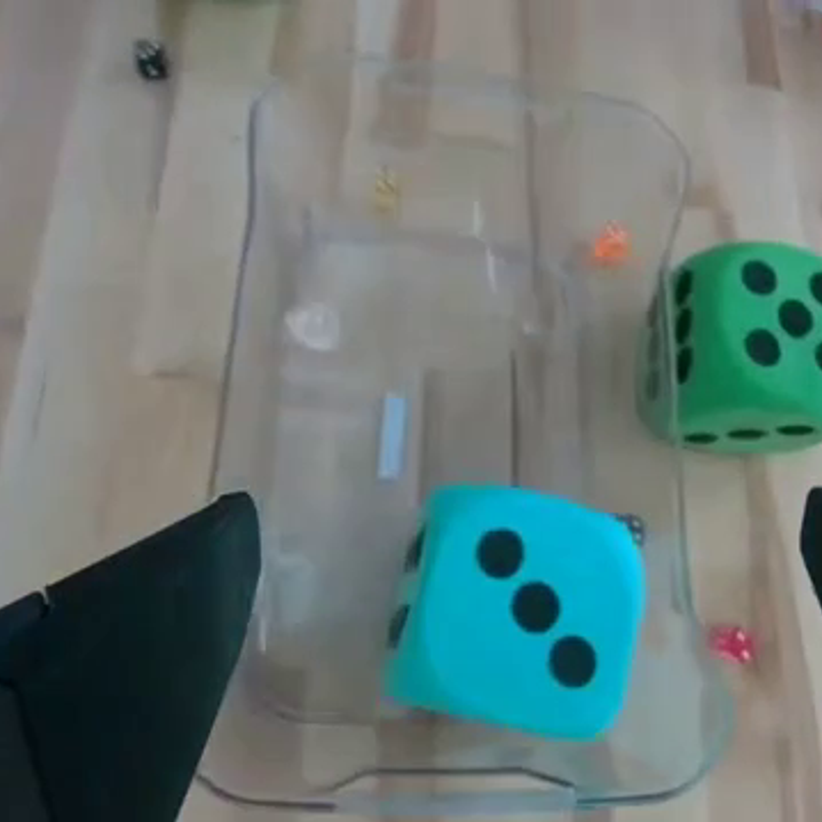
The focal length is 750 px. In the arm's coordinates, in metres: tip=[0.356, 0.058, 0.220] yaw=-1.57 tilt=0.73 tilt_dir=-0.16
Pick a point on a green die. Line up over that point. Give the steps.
Green die: pixel (756, 340)
Spot straight below the gripper: (447, 626)
Offset right in the image ~ 0.127 m
Offset up in the image ~ 0.118 m
Image right, in the arm's axes = (cos(yaw), sin(yaw)) = (cos(-1.57), sin(-1.57)) = (0.001, -1.000)
Image up, in the arm's axes = (-sin(yaw), cos(yaw)) = (1.000, 0.001)
Move = offset right * image right + offset up * image up = 0.127 * (0.001, -1.000) + 0.118 * (1.000, 0.001) = (0.118, -0.127) m
Goal = tip + move = (0.356, 0.058) + (0.118, -0.127) = (0.474, -0.069) m
Length of the move = sqrt(0.118**2 + (-0.127)**2) = 0.173 m
Lined up already (within 0.02 m)? 0.173 >= 0.02, so no
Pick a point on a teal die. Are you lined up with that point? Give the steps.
Teal die: pixel (518, 617)
Spot straight below the gripper: (447, 626)
Offset right in the image ~ 0.024 m
Offset up in the image ~ 0.004 m
Image right, in the arm's axes = (cos(yaw), sin(yaw)) = (cos(-1.57), sin(-1.57)) = (0.001, -1.000)
Image up, in the arm's axes = (-sin(yaw), cos(yaw)) = (1.000, 0.001)
Move = offset right * image right + offset up * image up = 0.024 * (0.001, -1.000) + 0.004 * (1.000, 0.001) = (0.004, -0.024) m
Goal = tip + move = (0.356, 0.058) + (0.004, -0.024) = (0.360, 0.034) m
Length of the move = sqrt(0.004**2 + (-0.024)**2) = 0.024 m
Lined up (within 0.02 m)? 0.024 >= 0.02, so no
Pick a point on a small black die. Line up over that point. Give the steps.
Small black die: pixel (152, 60)
Spot straight below the gripper: (447, 626)
Offset right in the image ~ -0.149 m
Offset up in the image ~ 0.272 m
Image right, in the arm's axes = (cos(yaw), sin(yaw)) = (cos(-1.57), sin(-1.57)) = (0.001, -1.000)
Image up, in the arm's axes = (-sin(yaw), cos(yaw)) = (1.000, 0.001)
Move = offset right * image right + offset up * image up = -0.149 * (0.001, -1.000) + 0.272 * (1.000, 0.001) = (0.272, 0.149) m
Goal = tip + move = (0.356, 0.058) + (0.272, 0.149) = (0.628, 0.207) m
Length of the move = sqrt(0.272**2 + 0.149**2) = 0.310 m
Lined up already (within 0.02 m)? 0.310 >= 0.02, so no
